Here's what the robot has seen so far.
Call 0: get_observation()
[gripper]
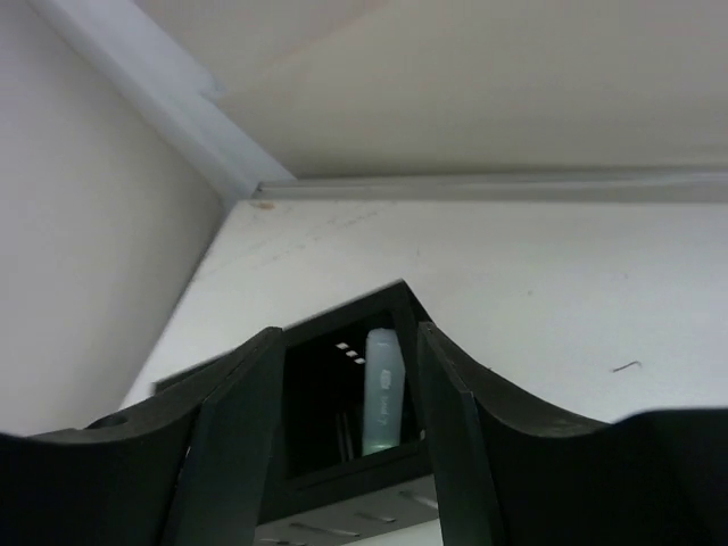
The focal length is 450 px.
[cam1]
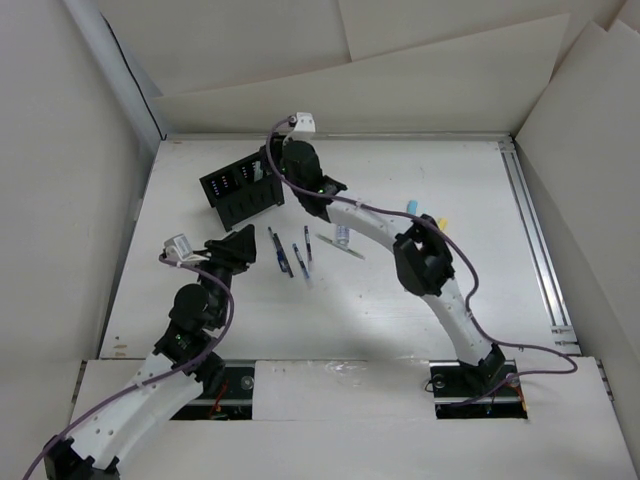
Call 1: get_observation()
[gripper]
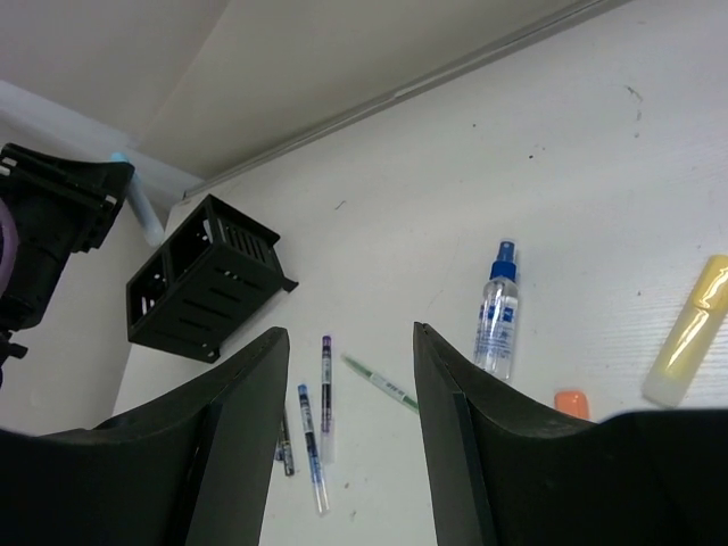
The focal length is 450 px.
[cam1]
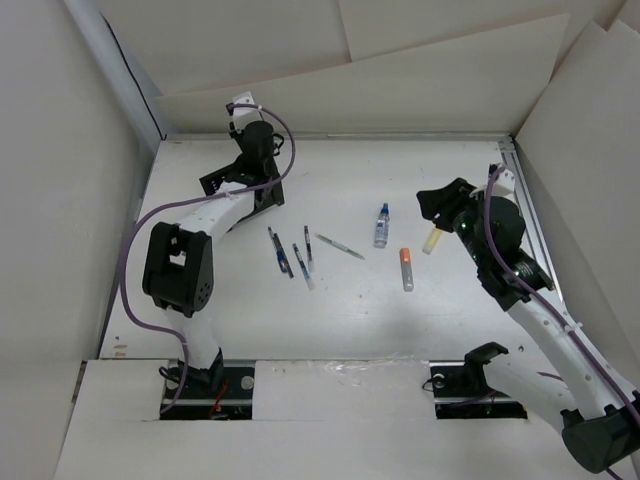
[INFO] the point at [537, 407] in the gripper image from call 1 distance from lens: 8.0 cm
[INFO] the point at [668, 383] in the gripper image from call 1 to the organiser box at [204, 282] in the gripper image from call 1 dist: 47.6 cm
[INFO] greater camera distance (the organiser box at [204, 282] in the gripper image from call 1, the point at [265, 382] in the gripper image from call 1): The organiser box at [204, 282] in the gripper image from call 1
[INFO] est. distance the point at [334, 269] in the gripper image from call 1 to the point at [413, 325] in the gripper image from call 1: 15.0 cm
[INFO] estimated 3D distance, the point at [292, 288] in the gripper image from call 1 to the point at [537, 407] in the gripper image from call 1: 54.3 cm
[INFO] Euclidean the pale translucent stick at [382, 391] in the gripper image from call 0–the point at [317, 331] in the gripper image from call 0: 5.1 cm
